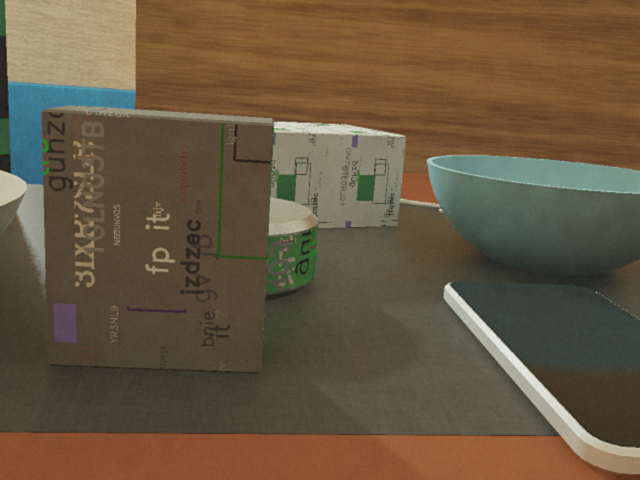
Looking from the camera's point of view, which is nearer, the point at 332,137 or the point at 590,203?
the point at 590,203

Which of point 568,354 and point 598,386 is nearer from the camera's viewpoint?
point 598,386

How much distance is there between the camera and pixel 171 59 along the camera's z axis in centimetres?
85.4

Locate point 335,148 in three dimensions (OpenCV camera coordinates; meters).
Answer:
(0.010, -0.060, 0.449)

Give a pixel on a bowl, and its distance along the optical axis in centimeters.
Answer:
(542, 212), 33.9 centimeters

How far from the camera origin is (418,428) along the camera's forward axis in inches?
7.84

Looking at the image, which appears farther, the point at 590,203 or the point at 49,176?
the point at 590,203

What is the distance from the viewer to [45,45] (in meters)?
4.009

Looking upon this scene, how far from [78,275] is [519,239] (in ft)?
0.750

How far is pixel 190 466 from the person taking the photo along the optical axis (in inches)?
6.79

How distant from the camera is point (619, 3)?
85.7cm

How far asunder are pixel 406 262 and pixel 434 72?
0.541m

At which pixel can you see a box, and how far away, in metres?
[155, 238], 0.215 metres

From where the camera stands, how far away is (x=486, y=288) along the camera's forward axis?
0.317m

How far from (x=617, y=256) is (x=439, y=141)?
55.1cm

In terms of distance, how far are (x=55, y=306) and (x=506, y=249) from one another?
0.239m

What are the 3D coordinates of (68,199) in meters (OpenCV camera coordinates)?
(-0.078, -0.013, 0.211)

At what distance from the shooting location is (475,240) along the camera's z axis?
1.261 feet

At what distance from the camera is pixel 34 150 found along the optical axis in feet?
8.672
